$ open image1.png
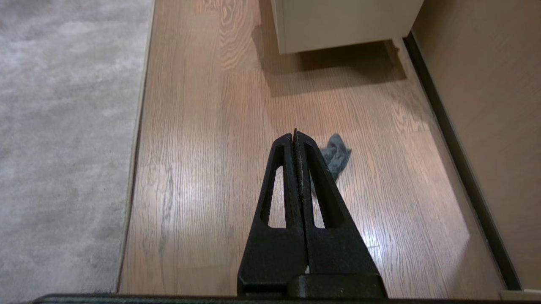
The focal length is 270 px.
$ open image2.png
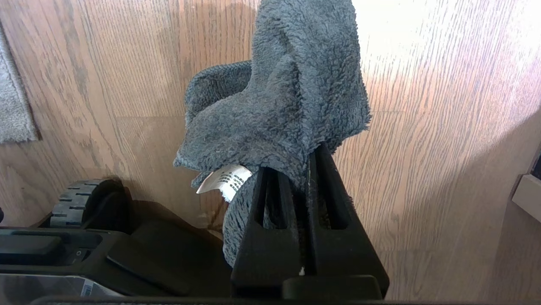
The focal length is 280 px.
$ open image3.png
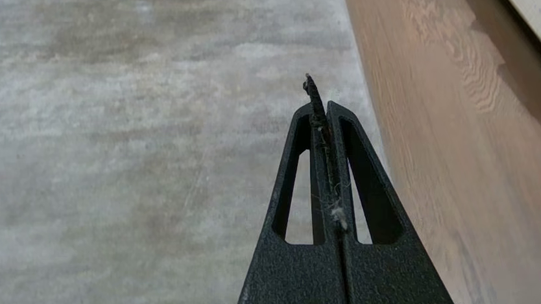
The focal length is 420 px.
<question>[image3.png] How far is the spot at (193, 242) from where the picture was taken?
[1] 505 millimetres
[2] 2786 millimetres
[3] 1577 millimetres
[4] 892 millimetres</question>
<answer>4</answer>
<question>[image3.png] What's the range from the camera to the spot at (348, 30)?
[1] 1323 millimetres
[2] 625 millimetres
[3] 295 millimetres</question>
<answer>1</answer>
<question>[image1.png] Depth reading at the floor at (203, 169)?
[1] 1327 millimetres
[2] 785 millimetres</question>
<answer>2</answer>
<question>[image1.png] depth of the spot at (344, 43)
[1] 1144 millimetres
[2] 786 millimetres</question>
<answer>2</answer>
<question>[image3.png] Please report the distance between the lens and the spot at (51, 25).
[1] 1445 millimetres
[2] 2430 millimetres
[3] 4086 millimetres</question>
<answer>1</answer>
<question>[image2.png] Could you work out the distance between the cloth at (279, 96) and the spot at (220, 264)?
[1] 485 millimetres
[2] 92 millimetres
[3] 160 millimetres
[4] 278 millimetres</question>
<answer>1</answer>
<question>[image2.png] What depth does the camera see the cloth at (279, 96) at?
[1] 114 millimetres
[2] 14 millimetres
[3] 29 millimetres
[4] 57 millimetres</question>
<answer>1</answer>
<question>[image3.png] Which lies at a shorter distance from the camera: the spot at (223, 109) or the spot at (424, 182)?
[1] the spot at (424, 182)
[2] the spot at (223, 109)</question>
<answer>1</answer>
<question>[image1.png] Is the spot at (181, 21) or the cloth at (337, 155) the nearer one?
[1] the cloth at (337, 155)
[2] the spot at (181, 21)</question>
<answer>1</answer>
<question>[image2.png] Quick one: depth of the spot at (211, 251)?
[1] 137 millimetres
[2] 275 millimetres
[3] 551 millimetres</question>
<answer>3</answer>
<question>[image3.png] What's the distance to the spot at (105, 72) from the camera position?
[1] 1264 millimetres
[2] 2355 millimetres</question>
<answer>1</answer>
